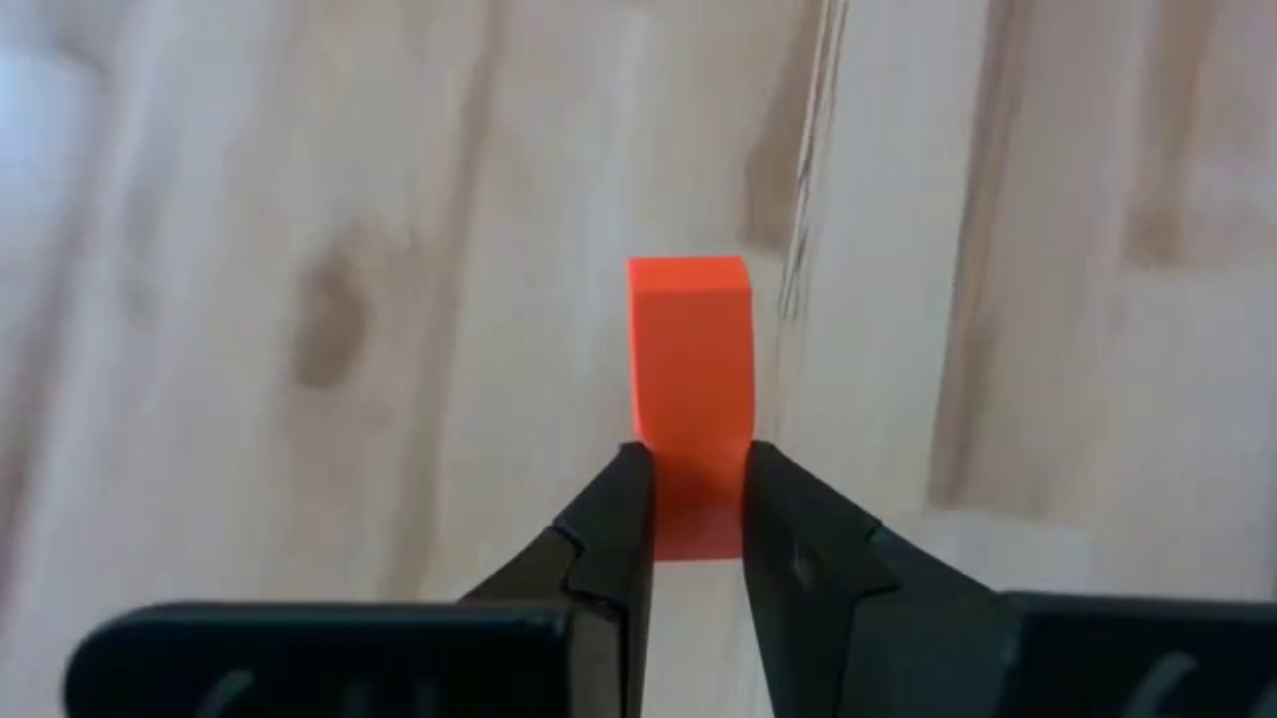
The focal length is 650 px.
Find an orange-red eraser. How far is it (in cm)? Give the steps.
Position in the image: (689, 290)
Edge pixels: (688, 258), (699, 559)
Apparent size = √((699 - 688)² + (559 - 258)²) = 301 px
Real size ≈ 4.6 cm
Distance = focal length · real size / apparent size = 650 · 4.6 / 301 = 9.9 cm
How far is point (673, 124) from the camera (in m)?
0.166
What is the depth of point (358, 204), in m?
0.164
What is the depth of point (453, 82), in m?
0.166
